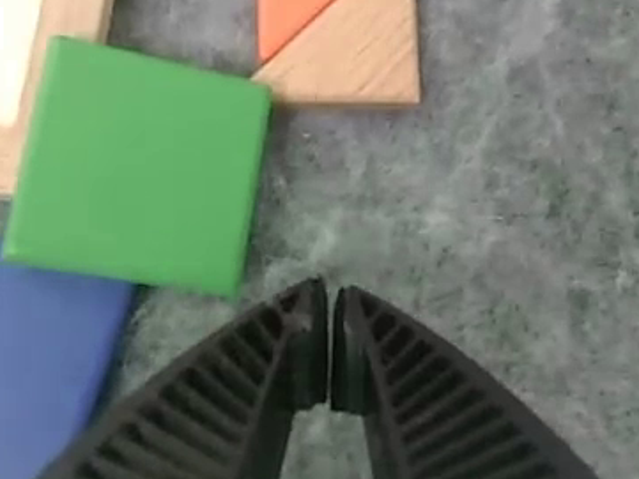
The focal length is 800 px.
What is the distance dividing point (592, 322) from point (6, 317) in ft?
0.342

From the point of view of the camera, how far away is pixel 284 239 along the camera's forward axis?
0.480 ft

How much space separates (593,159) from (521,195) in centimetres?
1.7

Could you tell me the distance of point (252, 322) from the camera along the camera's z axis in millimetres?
117

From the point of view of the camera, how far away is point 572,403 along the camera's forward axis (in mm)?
152

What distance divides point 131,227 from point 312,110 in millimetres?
41

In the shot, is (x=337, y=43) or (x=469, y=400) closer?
(x=469, y=400)

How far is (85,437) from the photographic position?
95mm

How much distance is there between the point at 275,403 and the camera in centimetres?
11.0

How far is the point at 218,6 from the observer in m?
0.147

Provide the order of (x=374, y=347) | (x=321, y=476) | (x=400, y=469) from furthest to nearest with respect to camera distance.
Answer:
(x=321, y=476), (x=374, y=347), (x=400, y=469)

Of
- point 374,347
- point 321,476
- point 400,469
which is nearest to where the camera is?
point 400,469

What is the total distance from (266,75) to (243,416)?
0.219 feet

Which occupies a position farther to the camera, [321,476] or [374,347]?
[321,476]

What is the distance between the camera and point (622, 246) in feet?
0.510

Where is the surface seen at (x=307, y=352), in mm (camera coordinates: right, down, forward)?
(-2, 16, 117)

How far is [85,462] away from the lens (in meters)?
0.092

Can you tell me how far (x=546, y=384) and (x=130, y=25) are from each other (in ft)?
0.333

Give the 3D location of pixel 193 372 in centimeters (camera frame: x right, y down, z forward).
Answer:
(-1.6, 1.7, 10.6)

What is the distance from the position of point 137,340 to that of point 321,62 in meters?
0.059

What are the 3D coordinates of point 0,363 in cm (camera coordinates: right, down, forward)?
(-5.0, 1.9, 13.3)

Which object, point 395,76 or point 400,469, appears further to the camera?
point 395,76

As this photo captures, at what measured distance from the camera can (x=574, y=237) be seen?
15.4 centimetres
